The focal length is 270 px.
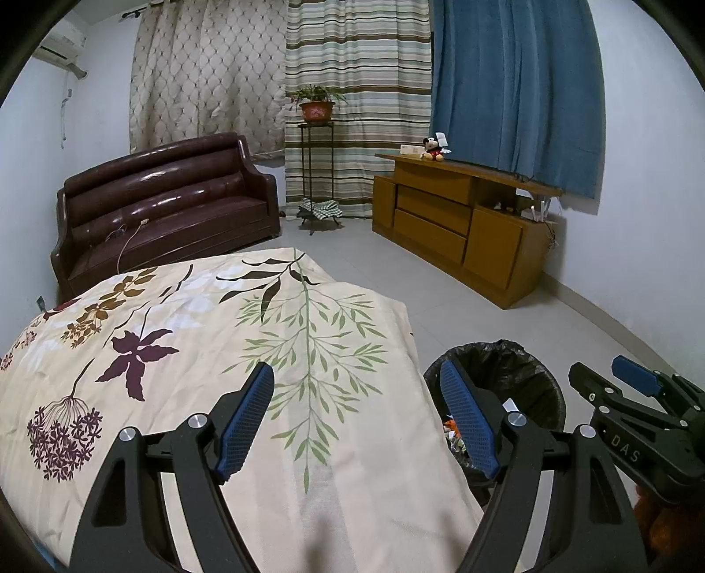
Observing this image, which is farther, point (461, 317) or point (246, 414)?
point (461, 317)

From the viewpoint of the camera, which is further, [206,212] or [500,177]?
[206,212]

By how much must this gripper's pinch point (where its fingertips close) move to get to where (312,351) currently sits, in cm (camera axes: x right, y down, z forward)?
(-4.7, 2.4, 15.5)

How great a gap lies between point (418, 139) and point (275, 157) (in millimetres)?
1414

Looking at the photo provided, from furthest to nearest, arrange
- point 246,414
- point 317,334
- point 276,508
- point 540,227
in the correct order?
point 540,227 → point 317,334 → point 276,508 → point 246,414

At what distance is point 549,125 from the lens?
1107 mm

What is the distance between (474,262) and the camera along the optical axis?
4.771ft

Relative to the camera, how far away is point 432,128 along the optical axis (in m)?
1.902

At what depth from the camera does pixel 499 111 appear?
1379 mm

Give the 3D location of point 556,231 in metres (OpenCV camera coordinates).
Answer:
(1.306, -0.424, 1.374)

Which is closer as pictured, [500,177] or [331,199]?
[500,177]

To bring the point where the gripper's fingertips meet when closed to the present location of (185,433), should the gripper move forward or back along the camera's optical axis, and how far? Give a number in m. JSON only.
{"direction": "back", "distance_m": 0.069}

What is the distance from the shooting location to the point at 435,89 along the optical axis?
1.685 meters

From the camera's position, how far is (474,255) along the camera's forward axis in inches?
56.76

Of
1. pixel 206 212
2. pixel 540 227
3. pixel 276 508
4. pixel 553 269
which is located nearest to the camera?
pixel 276 508

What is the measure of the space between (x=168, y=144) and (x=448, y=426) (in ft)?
8.909

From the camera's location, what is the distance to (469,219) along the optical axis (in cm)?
139.3

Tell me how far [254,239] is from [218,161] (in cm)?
89.9

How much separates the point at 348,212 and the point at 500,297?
5.491 ft

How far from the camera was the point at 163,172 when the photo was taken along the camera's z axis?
170.4cm

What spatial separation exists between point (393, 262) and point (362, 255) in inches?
9.23

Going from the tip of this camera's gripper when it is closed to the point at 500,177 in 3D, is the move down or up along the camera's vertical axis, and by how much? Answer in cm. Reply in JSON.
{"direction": "up", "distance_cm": 64.9}

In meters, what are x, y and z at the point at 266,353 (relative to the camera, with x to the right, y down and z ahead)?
(-0.098, 0.062, 0.281)

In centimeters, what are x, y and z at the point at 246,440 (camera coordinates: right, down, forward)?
(-3.7, 4.8, 7.6)

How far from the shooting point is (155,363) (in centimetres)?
24.6

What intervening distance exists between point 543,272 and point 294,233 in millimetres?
2018

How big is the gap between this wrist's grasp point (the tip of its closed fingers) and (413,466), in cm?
11.7
